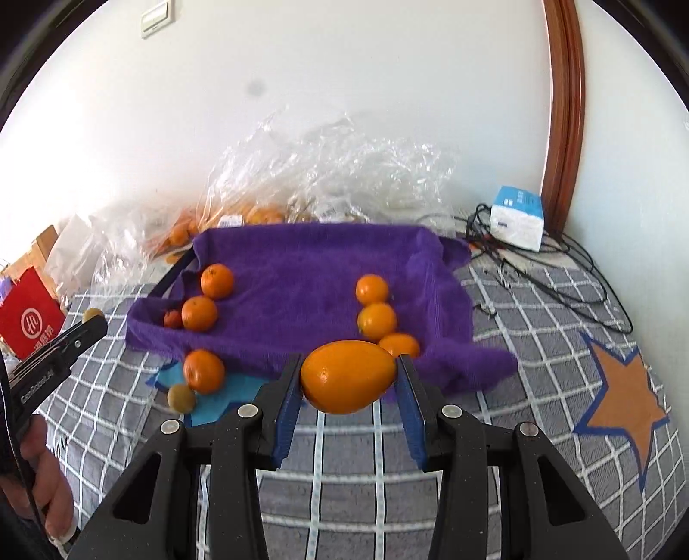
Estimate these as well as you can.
Query: Pixel (276,362) and pixel (162,117): which is further from the camera?
Result: Pixel (162,117)
Query: Depth of pixel (231,99) from the viewer?
Result: 353mm
Query: depth of pixel (442,103)
Result: 360mm
Query: How much is the distance from pixel (361,395) to pixel (162,117)?
Result: 613mm
Query: Which is nearer to us in this shot, pixel (530,230) or pixel (365,300)?
Result: Pixel (365,300)
Query: I need to know: is pixel (361,395) over 200mm from the camera? Yes or no?
Result: No
Query: Distance from pixel (231,99) to pixel (530,230)?
Result: 554mm
